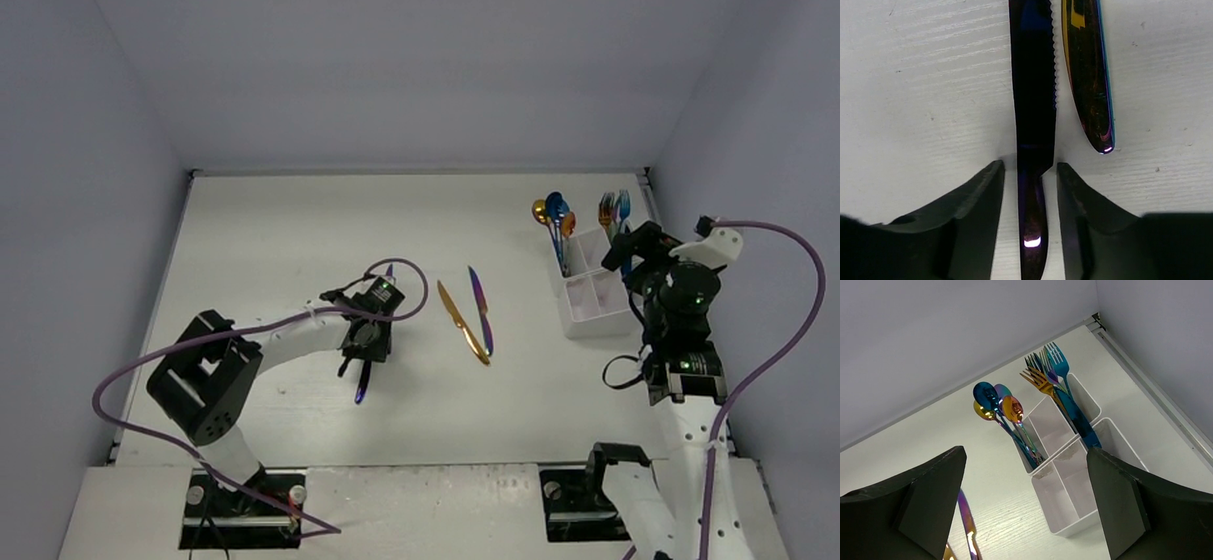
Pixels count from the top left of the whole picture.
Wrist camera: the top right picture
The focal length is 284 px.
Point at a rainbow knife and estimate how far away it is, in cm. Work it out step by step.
Pixel: (1089, 51)
Opposite edges: (1065, 57), (1105, 53)
Apparent span = sqrt((1105 - 1065)**2 + (57 - 53)**2) = 40 px
Actual span ~ 1.7 cm
Distance from the camera = focal length * actual span / apparent span = 284 * 1.7 / 40 = 12.1 cm
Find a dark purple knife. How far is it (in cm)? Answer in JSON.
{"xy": [1032, 66], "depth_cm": 12.4}
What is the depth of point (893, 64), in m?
0.126
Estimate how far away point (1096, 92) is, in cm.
12.6
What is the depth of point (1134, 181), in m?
0.152
